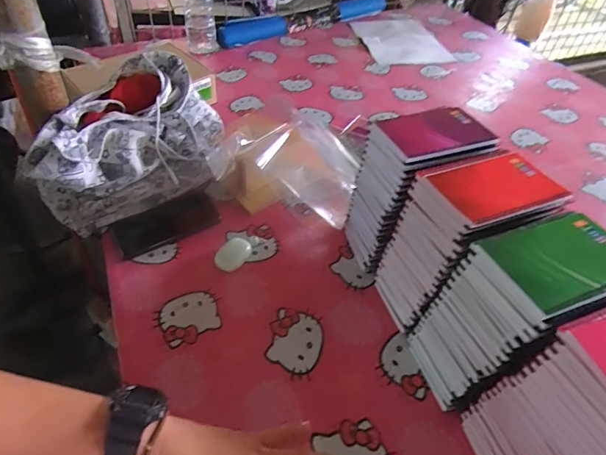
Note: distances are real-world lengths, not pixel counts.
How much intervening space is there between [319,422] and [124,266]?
1.111 ft

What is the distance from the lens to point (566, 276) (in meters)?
0.390

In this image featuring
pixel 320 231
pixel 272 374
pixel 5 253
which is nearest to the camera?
pixel 272 374

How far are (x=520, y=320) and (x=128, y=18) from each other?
4.015 ft

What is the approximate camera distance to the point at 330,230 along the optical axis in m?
0.675

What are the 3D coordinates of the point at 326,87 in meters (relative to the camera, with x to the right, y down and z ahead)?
(0.056, -0.340, 1.006)

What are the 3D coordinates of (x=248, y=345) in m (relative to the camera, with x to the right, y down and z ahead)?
(-0.071, 0.151, 0.542)

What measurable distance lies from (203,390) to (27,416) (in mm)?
220

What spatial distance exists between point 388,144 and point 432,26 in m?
0.987

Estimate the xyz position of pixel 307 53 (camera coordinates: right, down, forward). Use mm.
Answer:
(11, -480, 1129)

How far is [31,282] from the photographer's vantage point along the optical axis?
152.3 centimetres

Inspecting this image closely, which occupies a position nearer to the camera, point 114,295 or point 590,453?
point 590,453

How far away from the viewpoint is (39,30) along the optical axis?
0.530 m

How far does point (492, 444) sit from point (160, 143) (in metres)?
0.591

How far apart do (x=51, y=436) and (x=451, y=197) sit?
0.416 m

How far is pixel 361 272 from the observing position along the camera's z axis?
2.071 ft

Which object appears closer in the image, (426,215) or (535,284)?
(535,284)

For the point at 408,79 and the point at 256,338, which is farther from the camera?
the point at 408,79

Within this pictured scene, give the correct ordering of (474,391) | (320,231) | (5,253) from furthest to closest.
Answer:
(5,253), (320,231), (474,391)

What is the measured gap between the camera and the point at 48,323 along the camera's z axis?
4.997 feet

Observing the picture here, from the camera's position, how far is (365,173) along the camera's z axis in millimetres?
593

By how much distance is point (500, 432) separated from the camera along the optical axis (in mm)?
448

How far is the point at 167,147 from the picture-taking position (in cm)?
67.1
